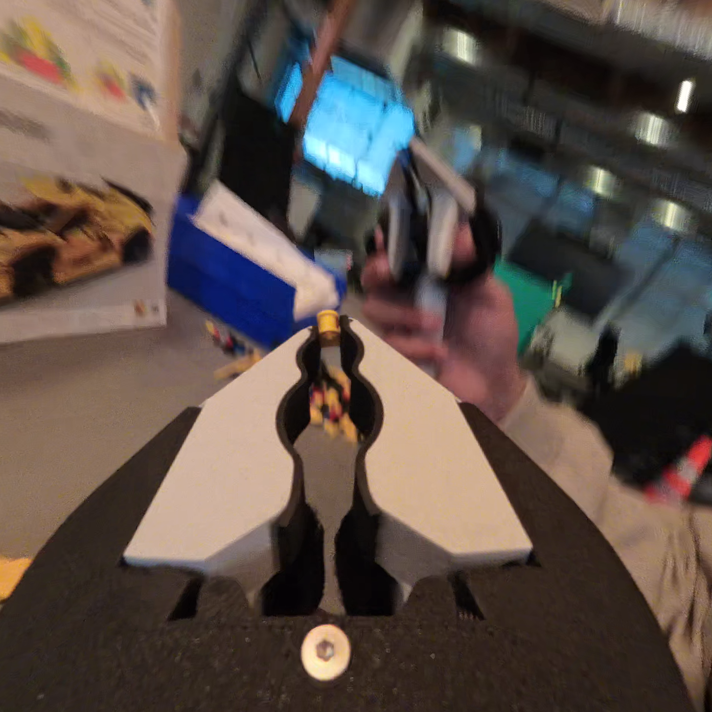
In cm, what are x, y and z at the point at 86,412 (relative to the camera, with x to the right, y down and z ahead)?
(-20.5, 4.3, 30.0)

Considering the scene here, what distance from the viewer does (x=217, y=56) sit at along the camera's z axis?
177.60 inches

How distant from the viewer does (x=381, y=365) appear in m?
0.11

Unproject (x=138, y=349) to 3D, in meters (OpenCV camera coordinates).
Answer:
(-0.221, -0.005, 0.405)

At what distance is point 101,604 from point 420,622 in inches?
1.73

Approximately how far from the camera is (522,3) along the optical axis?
10.125 ft

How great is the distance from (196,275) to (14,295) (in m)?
0.25

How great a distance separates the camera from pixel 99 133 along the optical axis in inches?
13.32

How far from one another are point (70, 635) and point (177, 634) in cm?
1.6

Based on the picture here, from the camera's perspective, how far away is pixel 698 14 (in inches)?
108.32

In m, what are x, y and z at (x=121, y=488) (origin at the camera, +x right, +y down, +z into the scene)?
(-0.043, 0.024, 0.072)

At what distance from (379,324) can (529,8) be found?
391.0cm

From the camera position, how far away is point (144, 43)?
1.353 feet

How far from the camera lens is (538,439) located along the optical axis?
12.61 inches

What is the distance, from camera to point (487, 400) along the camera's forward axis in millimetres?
310

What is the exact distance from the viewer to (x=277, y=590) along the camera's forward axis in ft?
0.83

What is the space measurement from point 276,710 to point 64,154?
40.3 centimetres
